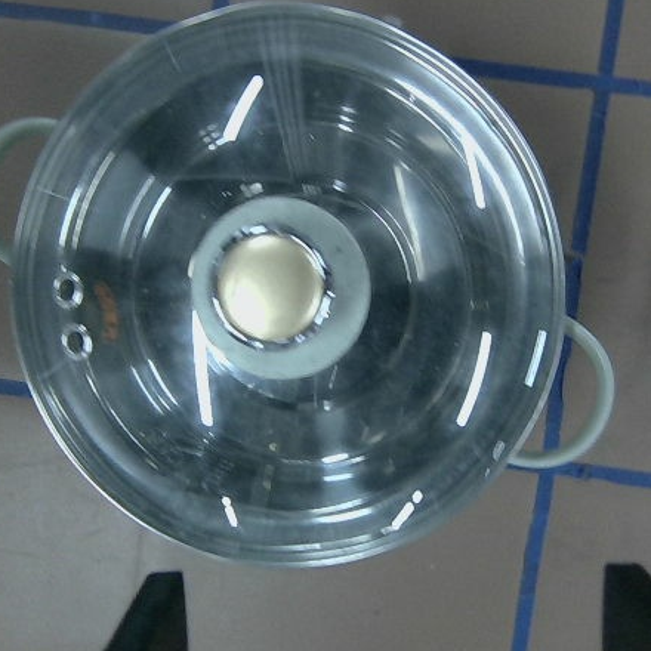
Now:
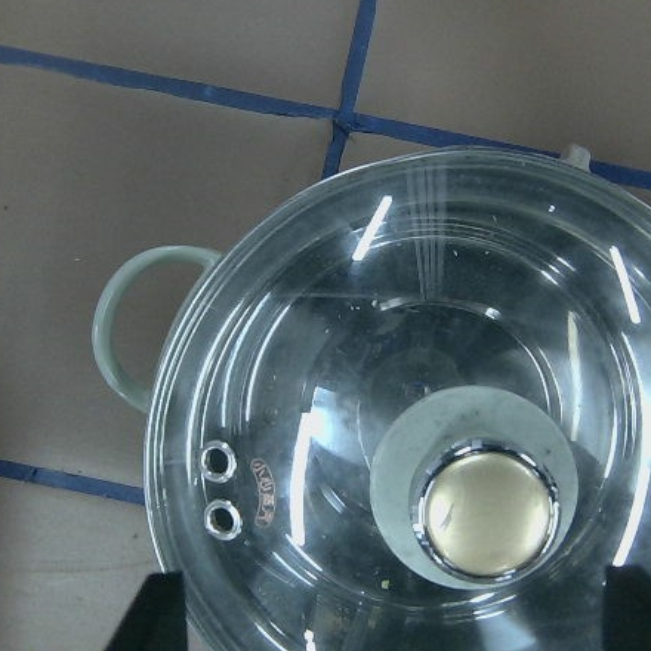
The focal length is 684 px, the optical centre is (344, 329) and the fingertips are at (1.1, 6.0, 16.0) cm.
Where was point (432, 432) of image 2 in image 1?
[231, 225]
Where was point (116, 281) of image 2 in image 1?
out of view
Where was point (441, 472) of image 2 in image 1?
[229, 251]
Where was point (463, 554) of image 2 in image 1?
[248, 319]
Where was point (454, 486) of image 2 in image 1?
[242, 262]
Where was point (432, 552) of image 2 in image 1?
[225, 320]
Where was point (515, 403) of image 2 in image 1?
[309, 210]
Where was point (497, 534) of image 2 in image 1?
[277, 302]
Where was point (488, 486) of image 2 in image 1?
[267, 260]
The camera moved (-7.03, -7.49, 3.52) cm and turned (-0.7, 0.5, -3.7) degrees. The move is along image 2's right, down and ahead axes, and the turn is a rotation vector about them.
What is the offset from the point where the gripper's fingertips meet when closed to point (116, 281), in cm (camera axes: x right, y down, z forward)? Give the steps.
In image 1: out of view, so can't triangulate
Estimated depth ≈ 27.7 cm
Right of the camera = (x - centre x) × depth / focal length = (116 - 344) × 27.7 / 684 = -9.2 cm
Down from the camera = (y - centre y) × depth / focal length = (281 - 329) × 27.7 / 684 = -1.9 cm
Offset = (right, down, depth) - fingertips = (-9.2, -1.9, 27.7) - (1.1, 6.0, 16.0) = (-10.3, -7.9, 11.7) cm
Would closing now pinch that exact spot? no
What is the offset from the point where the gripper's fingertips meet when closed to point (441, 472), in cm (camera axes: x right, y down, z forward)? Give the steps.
In image 1: (229, 251)
Lens distortion: small
With the camera's turn undone = (229, 251) rotated by (0.7, -0.5, 3.7) degrees = (228, 235)
Shift in y = 235 - 472 = -237 px
Pixels from centre = 235 - 329 = -94 px
Depth = (focal length × move down - pixels from centre × move ahead) / shift = (684 × (-7.49) - (-94) × 3.52) / (-237) = (-5123.16 - (-330.88)) / (-237) = -4792.28 / (-237) = 20.2 cm
Right of the camera = (x - centre x) × depth / focal length = (441 - 344) × 20.2 / 684 = 2.9 cm
Down from the camera = (y - centre y) × depth / focal length = (472 - 329) × 20.2 / 684 = 4.2 cm
Offset = (right, down, depth) - fingertips = (2.9, 4.2, 20.2) - (1.1, 6.0, 16.0) = (1.8, -1.8, 4.2) cm
Would closing now pinch that exact spot? no
